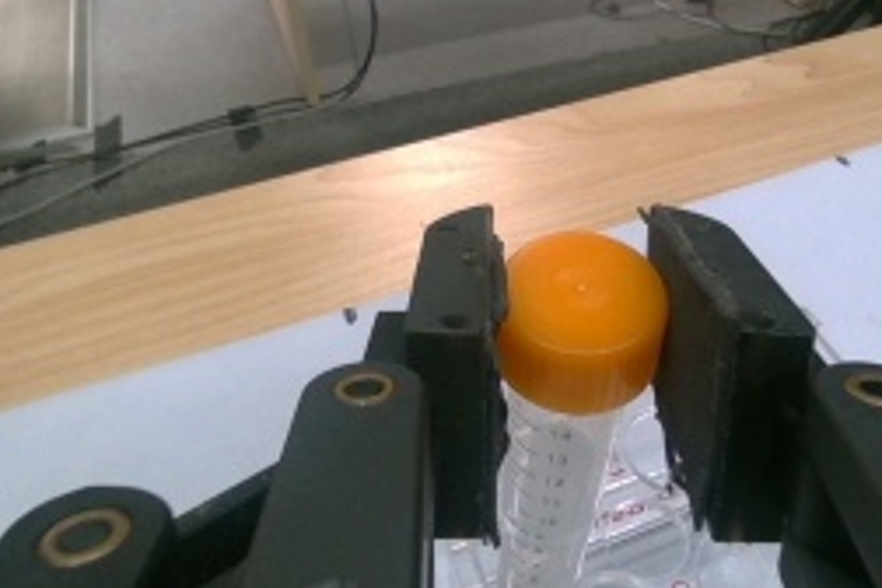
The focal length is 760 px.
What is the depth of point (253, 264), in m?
0.291
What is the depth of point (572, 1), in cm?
180.7
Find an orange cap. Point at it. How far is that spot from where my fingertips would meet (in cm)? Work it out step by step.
Where the fingertips would meet: pixel (560, 275), depth ≈ 11.2 cm
Orange cap: pixel (589, 302), depth ≈ 8.2 cm
Forward = object depth − fingertip depth = 8.2 − 11.2 = -3.0 cm
Right of the fingertips ≈ 0.1 cm
Down from the fingertips ≈ 0.2 cm
Total distance = √(forward² + right² + down²) = √((-3.0)² + 0.1² + 0.2²) = 3.0 cm
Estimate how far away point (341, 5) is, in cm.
165.5
